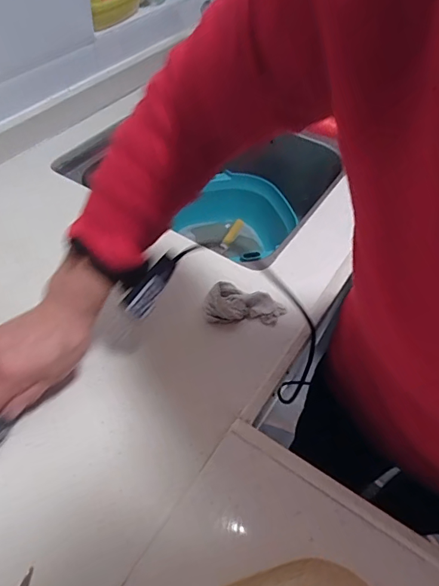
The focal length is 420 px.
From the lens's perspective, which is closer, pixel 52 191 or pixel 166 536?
pixel 166 536

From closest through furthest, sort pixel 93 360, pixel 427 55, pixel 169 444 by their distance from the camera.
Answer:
pixel 427 55, pixel 169 444, pixel 93 360

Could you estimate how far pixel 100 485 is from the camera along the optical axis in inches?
13.72

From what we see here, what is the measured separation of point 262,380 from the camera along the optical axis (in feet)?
1.455

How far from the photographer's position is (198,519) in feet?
1.121

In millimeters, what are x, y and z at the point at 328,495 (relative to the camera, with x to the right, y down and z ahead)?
(93, 178, 372)

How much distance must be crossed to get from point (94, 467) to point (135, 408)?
0.069m

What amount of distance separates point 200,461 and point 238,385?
9.2 cm

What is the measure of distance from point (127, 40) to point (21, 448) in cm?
77.5

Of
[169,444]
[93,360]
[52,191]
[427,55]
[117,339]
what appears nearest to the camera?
[427,55]

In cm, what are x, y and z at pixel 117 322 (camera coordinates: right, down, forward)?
(-12.3, 3.6, 48.7)

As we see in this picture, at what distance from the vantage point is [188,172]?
0.349 meters

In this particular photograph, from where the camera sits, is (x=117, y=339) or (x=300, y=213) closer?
(x=117, y=339)

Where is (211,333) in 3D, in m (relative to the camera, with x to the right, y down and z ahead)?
(-0.011, 0.048, 0.479)

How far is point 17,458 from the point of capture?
349 millimetres

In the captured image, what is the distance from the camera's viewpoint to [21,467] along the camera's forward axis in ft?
1.133

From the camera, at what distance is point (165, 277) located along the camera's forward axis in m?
0.403

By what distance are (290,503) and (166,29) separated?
925 mm

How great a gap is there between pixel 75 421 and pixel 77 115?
1.900 feet

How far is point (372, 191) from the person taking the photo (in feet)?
0.714

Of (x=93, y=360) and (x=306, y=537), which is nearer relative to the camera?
(x=306, y=537)

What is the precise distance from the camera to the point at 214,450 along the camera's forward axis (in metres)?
0.383

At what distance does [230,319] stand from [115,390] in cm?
15.4
